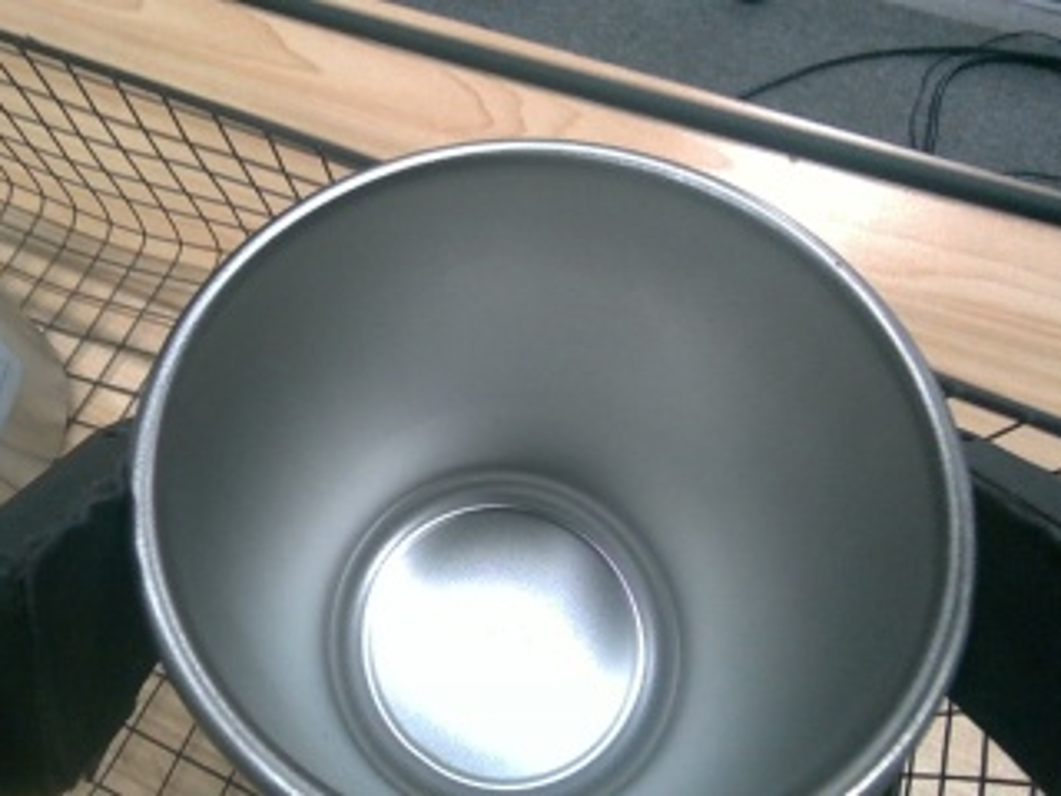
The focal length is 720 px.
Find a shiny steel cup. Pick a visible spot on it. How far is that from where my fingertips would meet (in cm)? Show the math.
Where the fingertips would meet: pixel (516, 439), depth: about 11.2 cm
Shiny steel cup: pixel (552, 492), depth: about 11.8 cm
Forward = object depth - fingertip depth = 11.8 - 11.2 = 0.6 cm
Right of the fingertips: about 0.6 cm
Down from the fingertips: about 0.9 cm
Straight-line distance = sqrt(forward^2 + right^2 + down^2) = sqrt(0.6^2 + 0.6^2 + 0.9^2) = 1.2 cm
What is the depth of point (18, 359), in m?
0.18
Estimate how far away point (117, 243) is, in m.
0.23
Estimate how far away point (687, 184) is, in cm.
8.3
